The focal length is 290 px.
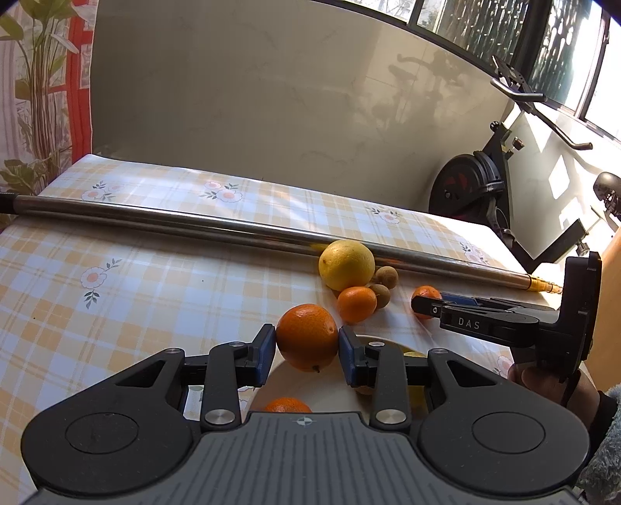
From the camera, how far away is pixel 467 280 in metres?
0.40

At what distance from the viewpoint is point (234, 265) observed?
309 mm

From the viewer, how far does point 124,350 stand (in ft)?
0.66

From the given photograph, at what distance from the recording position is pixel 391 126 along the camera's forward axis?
4.306ft

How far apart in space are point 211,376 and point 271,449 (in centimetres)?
3.7

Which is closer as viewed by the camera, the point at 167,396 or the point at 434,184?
the point at 167,396

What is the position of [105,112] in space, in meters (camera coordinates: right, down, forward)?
(-1.054, -0.789, 1.104)

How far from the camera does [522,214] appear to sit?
3.516ft

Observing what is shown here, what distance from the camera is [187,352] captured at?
0.715ft

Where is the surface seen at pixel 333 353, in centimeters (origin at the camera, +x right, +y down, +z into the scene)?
(1.4, 4.5, 13.9)

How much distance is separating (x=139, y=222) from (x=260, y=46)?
3.868 ft

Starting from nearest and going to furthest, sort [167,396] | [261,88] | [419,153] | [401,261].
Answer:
[167,396]
[401,261]
[261,88]
[419,153]

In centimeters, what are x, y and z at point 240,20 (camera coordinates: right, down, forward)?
(-29.3, -107.8, 93.4)

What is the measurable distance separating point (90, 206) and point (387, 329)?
38.0 cm

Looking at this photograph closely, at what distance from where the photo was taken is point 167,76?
41.93 inches

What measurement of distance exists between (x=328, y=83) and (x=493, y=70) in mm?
950

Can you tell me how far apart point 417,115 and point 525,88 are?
60.3 centimetres

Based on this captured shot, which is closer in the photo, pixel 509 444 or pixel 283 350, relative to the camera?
pixel 509 444

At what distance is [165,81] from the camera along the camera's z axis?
1077 mm

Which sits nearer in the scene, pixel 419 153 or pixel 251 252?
pixel 251 252

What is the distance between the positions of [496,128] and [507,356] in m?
1.14

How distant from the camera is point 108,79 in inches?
39.27

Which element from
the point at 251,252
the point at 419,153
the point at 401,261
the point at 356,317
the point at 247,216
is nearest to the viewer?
the point at 356,317
